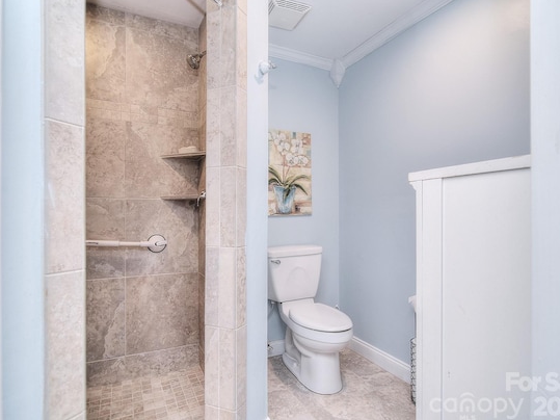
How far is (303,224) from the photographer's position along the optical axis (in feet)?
7.84

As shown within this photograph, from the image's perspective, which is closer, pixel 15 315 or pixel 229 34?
pixel 15 315

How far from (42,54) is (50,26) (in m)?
0.07

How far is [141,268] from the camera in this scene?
1934 mm

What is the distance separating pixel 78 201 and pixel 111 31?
5.93ft

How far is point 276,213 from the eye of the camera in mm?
2273

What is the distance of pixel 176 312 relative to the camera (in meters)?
2.01

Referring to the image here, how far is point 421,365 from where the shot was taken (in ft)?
3.32

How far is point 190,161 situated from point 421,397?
1.87 meters

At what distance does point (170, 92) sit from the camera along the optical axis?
6.63 ft

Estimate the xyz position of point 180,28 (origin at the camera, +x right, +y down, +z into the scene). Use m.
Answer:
(-0.72, -1.31, 2.03)

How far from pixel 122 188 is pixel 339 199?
5.64 ft

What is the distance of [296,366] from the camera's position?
1.97 meters

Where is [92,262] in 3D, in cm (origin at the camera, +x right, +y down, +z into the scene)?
(-121, 34, 182)

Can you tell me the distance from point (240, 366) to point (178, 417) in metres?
0.66

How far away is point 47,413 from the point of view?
0.57m

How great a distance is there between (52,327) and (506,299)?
112 cm

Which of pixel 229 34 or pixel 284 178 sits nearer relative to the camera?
pixel 229 34

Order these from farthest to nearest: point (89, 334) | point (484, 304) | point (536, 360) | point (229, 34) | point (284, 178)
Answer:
point (284, 178)
point (89, 334)
point (229, 34)
point (484, 304)
point (536, 360)

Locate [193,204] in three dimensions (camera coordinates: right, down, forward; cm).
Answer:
(-64, -4, 209)

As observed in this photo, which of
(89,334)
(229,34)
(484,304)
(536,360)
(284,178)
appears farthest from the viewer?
(284,178)

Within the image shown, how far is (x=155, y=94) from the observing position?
1973 mm
